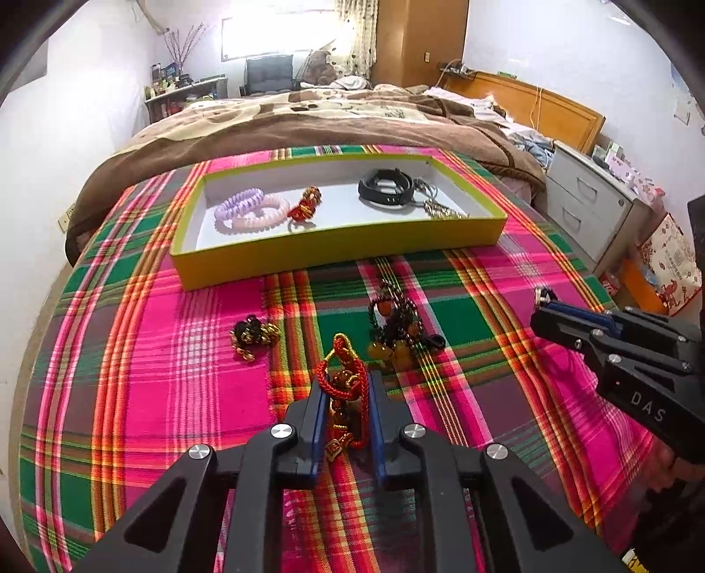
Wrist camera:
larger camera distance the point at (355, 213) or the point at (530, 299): The point at (355, 213)
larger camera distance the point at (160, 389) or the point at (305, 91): The point at (305, 91)
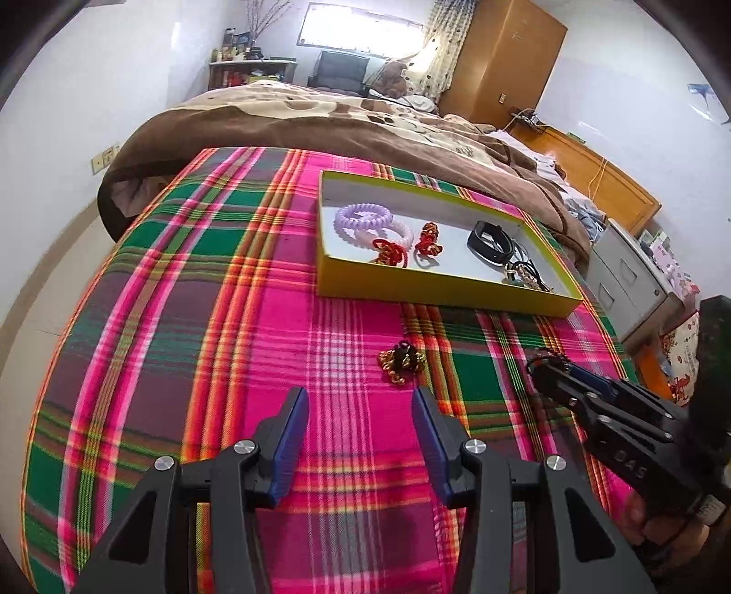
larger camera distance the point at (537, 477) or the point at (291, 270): The point at (291, 270)
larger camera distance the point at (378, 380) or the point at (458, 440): The point at (378, 380)
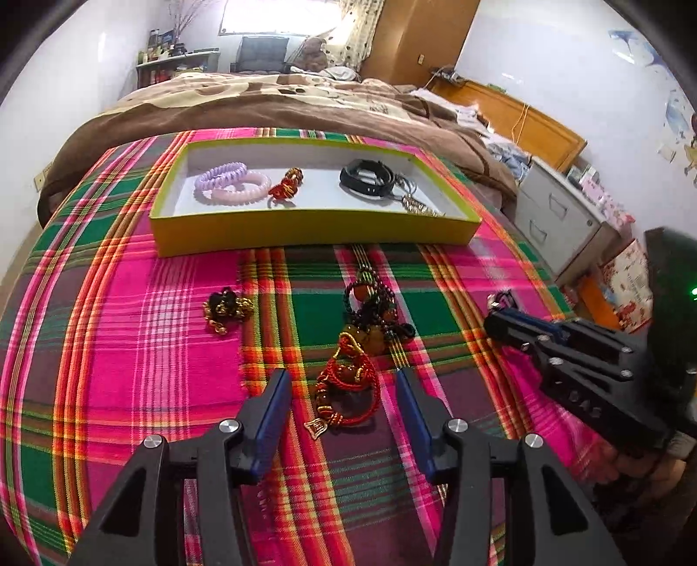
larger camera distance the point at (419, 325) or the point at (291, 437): The point at (419, 325)
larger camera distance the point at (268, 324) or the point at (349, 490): The point at (268, 324)
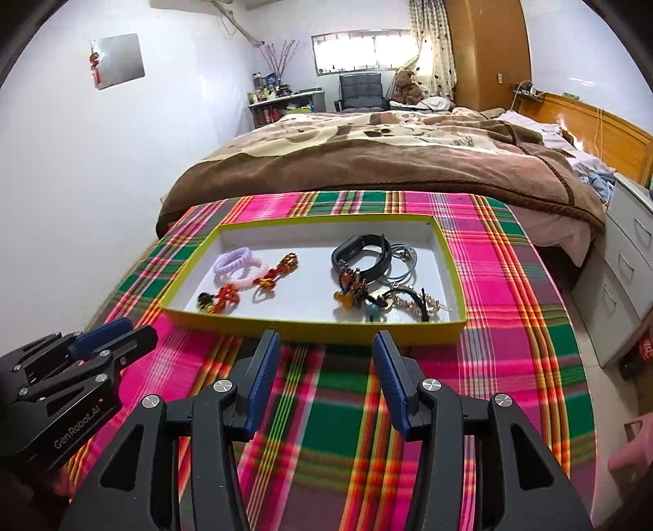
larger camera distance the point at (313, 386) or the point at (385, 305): The point at (385, 305)
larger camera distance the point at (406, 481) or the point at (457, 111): The point at (457, 111)
